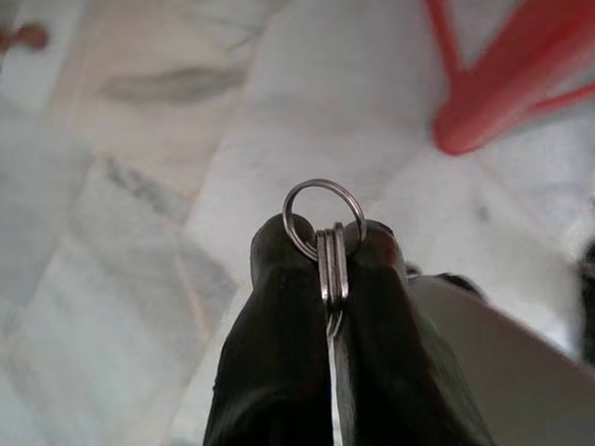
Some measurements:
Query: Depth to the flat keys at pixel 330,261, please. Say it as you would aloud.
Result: Eight centimetres.
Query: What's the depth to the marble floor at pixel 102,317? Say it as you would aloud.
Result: Sixty-six centimetres.
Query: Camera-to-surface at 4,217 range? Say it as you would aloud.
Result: Seventy-four centimetres.
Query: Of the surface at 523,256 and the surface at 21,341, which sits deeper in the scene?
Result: The surface at 21,341.
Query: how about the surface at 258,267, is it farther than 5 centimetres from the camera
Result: Yes.
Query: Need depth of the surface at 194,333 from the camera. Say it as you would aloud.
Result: Sixty-four centimetres.
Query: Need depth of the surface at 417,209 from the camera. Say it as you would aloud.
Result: Fifty-nine centimetres.
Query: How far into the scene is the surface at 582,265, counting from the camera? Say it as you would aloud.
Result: Fifty-seven centimetres.
